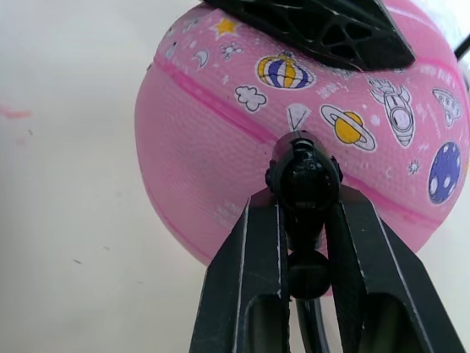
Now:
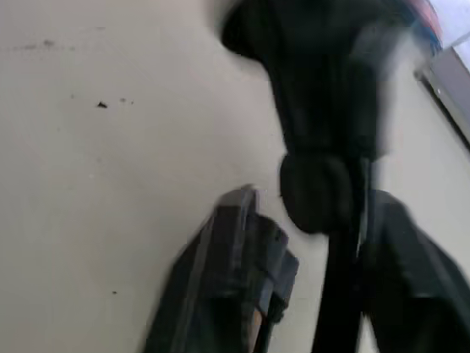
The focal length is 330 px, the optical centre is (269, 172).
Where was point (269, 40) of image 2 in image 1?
moved
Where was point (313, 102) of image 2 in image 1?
moved
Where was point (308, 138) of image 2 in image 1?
moved
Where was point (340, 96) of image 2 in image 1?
moved
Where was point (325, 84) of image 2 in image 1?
moved
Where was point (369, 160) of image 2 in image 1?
on the gripper
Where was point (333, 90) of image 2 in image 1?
moved
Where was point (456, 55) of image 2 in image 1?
out of view
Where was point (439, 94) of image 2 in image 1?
out of view
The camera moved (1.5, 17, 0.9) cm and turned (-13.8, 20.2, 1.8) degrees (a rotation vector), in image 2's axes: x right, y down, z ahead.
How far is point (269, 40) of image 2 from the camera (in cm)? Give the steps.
Match in image 1: it moved, so can't triangulate
Depth ≈ 7.6 cm
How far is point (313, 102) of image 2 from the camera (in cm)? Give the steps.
Match in image 1: it moved, so can't triangulate
Depth ≈ 7.5 cm
